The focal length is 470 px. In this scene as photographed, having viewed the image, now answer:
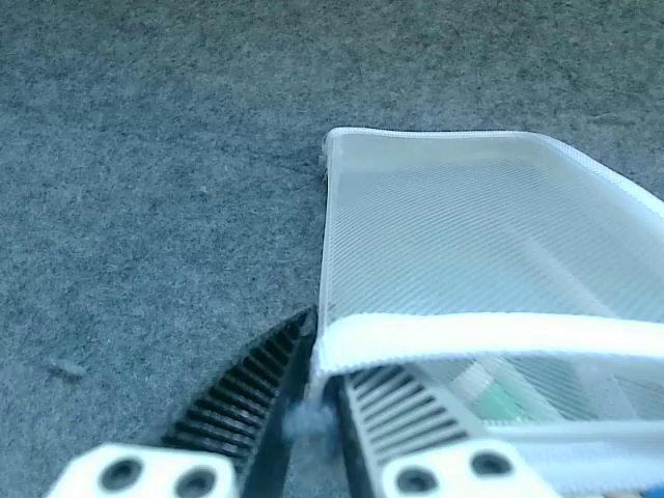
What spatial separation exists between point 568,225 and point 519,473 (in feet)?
0.67

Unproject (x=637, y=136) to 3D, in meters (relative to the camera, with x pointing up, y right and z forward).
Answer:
(0.063, 0.171, 0.263)

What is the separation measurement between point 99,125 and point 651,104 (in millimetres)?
348

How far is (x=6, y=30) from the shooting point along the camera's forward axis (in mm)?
371

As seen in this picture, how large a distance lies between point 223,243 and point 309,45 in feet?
0.48

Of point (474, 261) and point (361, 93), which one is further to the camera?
point (361, 93)

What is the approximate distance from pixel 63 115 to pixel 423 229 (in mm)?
266

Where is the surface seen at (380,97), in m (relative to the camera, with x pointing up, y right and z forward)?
(0.096, 0.030, 0.297)

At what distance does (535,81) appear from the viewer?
0.926ft

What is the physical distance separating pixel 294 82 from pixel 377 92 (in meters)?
0.06

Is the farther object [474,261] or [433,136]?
[433,136]

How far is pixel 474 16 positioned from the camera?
303 mm

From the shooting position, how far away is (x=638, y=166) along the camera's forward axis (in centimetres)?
25.8

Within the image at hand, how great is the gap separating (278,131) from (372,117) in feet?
0.20

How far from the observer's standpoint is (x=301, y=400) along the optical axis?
108 mm

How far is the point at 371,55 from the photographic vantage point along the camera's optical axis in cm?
30.7

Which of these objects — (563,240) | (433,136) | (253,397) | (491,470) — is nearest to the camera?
(491,470)

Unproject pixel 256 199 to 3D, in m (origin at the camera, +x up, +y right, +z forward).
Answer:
(0.031, -0.047, 0.289)

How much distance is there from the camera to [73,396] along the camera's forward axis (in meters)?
0.27

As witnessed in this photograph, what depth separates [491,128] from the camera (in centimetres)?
27.7

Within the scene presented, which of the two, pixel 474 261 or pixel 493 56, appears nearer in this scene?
pixel 474 261

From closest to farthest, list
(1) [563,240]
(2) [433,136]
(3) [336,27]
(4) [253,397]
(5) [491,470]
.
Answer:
(5) [491,470]
(4) [253,397]
(1) [563,240]
(2) [433,136]
(3) [336,27]

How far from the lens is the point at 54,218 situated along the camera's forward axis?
30.8cm
